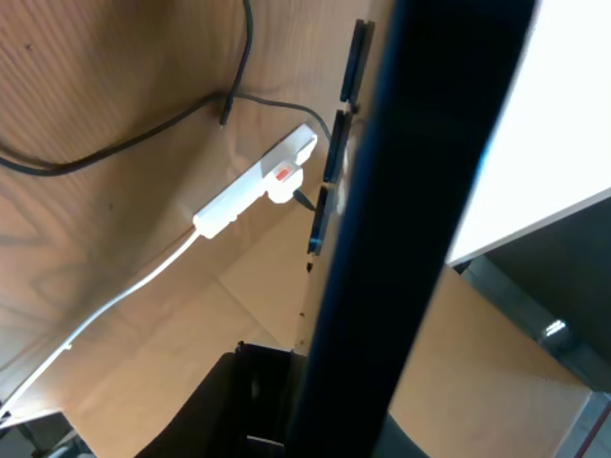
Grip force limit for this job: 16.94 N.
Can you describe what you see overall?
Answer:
I see a wood-grain surface with a white power strip, which has a white plug in it and a white cable running from it. Dark cables also run across the wood. A large dark object crosses the view in front of me, with a bright white panel on its other side.
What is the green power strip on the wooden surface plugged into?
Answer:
The power strip is white, not green, and I can't see what its cable is plugged into.
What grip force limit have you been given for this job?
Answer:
My grip force limit for this job is 16.94 N.
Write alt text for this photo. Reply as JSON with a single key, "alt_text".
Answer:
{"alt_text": "A white power strip with a plug in it and several cables on a wooden surface, partly hidden by a large dark object in the foreground."}
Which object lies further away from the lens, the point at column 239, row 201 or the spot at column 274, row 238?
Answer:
It would be the spot at column 274, row 238.
